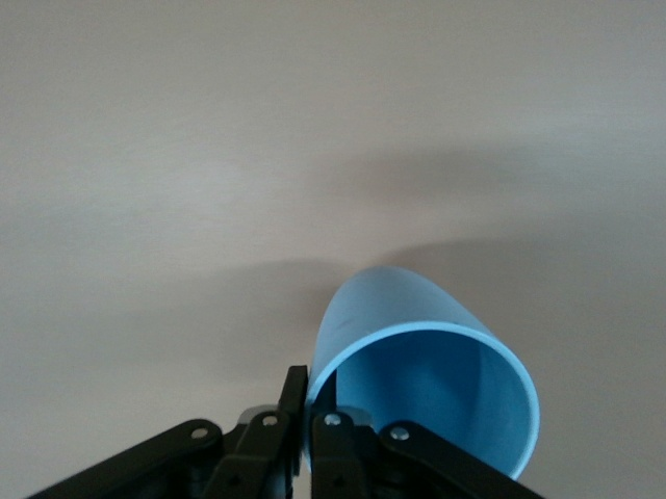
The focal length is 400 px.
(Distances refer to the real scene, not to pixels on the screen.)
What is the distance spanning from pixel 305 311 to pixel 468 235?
119 millimetres

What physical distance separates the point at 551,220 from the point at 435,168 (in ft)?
0.273

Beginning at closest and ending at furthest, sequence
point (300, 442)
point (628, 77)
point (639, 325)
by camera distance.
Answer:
point (300, 442)
point (628, 77)
point (639, 325)

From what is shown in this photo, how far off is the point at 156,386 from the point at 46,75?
213mm

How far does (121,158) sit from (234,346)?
143mm

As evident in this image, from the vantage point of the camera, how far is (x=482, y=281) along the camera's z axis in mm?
267

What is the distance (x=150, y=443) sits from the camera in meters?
0.108

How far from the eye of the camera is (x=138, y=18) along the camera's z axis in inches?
9.48

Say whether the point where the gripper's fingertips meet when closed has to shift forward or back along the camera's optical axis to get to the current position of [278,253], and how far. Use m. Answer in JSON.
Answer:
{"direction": "forward", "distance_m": 0.100}

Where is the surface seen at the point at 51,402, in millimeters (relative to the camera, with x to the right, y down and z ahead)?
(-202, 106, 283)

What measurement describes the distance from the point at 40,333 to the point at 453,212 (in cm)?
29.1

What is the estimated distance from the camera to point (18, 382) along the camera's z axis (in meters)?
0.281

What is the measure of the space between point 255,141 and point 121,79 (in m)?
0.090

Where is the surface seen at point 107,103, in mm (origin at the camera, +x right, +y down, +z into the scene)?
(-142, -94, 249)

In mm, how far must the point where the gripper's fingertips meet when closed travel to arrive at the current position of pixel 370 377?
67

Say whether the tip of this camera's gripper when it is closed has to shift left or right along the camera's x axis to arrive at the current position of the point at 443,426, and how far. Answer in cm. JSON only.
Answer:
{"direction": "right", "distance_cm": 5.8}

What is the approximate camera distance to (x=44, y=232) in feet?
0.862

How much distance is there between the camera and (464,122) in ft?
0.820

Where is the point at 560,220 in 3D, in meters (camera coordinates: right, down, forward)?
(0.146, -0.022, 0.260)

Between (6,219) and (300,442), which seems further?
(6,219)

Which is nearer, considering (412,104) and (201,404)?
(412,104)

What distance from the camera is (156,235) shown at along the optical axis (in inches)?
10.35

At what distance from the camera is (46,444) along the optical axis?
0.289 m

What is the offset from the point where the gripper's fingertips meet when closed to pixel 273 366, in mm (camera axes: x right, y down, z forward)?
(-33, 15, 114)

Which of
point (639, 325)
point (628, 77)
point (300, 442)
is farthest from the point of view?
point (639, 325)

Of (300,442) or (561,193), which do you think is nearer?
(300,442)

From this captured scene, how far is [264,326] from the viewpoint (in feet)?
0.897
